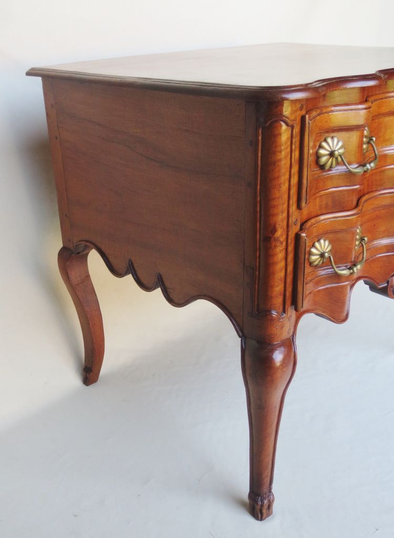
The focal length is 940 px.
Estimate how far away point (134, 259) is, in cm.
196.9
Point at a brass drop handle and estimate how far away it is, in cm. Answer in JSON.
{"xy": [337, 151], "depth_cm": 167.9}
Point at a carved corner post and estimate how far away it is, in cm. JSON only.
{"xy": [270, 286], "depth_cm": 168.0}
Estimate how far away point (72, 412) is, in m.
2.244
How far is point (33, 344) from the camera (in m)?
2.295
